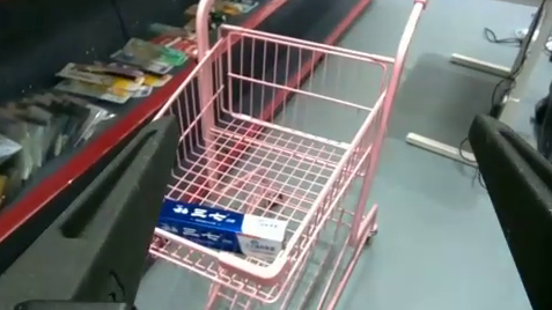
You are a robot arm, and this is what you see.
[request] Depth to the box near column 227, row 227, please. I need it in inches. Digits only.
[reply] 23.6
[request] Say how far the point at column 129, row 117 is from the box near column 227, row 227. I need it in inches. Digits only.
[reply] 23.5
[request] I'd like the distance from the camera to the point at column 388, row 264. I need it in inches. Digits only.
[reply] 49.5
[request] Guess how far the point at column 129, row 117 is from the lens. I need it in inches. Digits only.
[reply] 41.3
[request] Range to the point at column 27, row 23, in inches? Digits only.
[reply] 40.7
